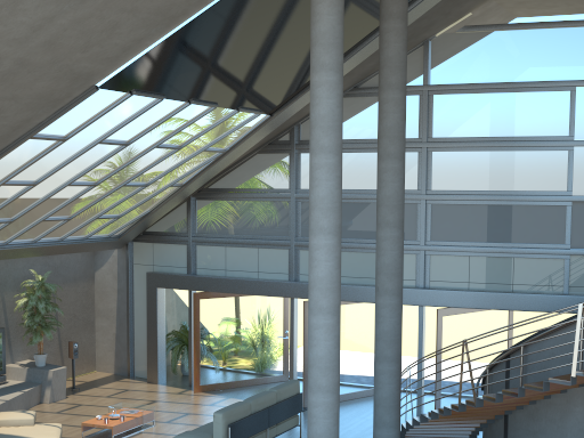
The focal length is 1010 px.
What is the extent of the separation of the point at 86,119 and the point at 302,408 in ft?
19.3

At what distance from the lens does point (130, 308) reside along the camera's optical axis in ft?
69.6

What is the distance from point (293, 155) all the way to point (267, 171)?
2.24ft

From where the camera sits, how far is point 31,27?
1064cm

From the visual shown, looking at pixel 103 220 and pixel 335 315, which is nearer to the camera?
pixel 335 315

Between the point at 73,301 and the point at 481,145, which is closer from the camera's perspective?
the point at 481,145

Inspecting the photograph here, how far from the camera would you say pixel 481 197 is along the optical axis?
17.2 metres

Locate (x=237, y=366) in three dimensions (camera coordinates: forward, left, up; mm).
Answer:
(20145, 1088, -2964)

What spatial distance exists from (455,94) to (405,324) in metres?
13.5

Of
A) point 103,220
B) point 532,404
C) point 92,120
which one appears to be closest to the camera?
point 532,404

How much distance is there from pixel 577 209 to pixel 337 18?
696 centimetres

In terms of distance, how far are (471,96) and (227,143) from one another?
4.25 m

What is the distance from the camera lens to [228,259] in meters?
19.6

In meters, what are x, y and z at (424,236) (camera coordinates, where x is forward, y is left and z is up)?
(17.63, -2.31, -0.31)

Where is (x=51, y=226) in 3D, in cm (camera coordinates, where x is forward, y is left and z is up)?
(1765, 418, -14)

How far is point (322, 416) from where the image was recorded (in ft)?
38.3

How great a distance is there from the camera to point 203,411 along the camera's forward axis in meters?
18.0

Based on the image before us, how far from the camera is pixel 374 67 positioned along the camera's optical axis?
17707 millimetres

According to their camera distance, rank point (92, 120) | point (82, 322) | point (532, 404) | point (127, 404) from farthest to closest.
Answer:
point (82, 322)
point (127, 404)
point (92, 120)
point (532, 404)

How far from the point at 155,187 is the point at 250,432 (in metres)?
5.70

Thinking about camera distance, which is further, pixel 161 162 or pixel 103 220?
pixel 103 220

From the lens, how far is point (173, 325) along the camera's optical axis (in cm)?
2284

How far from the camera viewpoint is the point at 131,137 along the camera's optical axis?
49.8 ft
